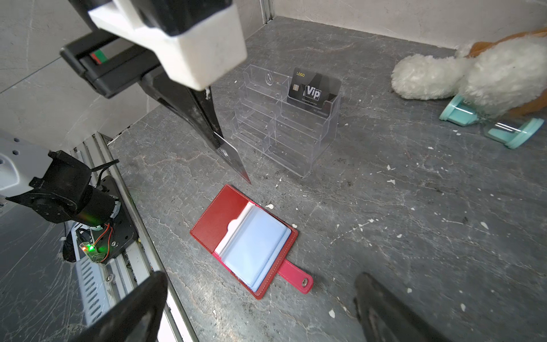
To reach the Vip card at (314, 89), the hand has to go right.
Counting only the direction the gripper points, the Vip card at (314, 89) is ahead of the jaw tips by 27.4 centimeters.
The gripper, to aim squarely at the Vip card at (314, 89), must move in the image up.
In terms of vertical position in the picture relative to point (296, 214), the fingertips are further down.
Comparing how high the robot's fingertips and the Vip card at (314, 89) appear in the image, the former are lower.
